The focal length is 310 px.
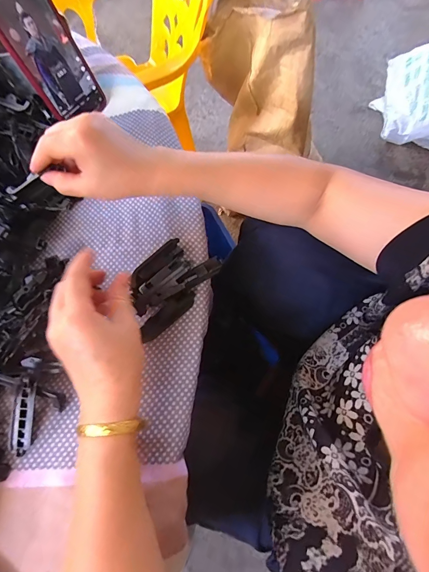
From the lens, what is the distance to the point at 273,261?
1.487 ft

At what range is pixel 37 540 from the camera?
25.6 cm

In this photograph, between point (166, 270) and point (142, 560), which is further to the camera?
point (166, 270)

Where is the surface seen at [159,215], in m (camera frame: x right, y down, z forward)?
(-0.067, -0.084, 0.375)

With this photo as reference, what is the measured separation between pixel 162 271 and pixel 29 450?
21.0 cm

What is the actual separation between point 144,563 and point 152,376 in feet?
0.459

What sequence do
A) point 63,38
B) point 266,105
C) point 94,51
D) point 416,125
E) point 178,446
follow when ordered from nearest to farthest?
point 178,446 → point 63,38 → point 94,51 → point 266,105 → point 416,125

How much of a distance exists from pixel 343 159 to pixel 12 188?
1.490 meters

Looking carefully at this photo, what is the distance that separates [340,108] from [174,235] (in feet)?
5.228

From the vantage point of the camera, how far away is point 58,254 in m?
0.357

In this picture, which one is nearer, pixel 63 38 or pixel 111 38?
pixel 63 38

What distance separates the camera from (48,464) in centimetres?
27.6

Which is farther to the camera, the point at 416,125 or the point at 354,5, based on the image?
the point at 354,5

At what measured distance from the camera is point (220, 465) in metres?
0.395

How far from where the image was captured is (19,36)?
0.342m

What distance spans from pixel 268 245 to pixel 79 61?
33.8 cm

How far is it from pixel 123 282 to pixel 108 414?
0.110 metres

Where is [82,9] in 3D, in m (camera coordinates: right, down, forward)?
(-0.367, -0.765, 0.866)

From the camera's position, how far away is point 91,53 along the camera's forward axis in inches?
18.67

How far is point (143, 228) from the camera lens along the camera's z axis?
371mm

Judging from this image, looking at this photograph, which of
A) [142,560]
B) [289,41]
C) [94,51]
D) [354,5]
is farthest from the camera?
[354,5]

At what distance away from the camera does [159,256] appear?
0.341 meters

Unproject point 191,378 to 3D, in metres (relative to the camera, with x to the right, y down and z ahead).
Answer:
(-0.024, 0.092, 0.309)
